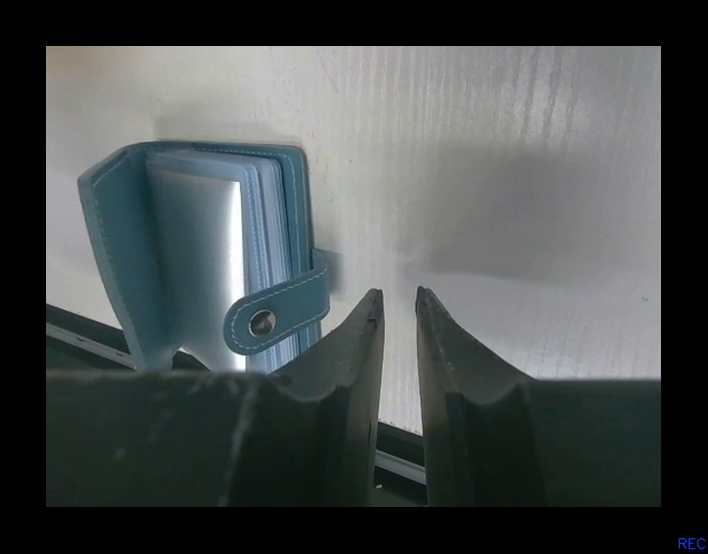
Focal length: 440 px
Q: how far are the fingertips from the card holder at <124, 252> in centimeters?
around 11.2 centimetres

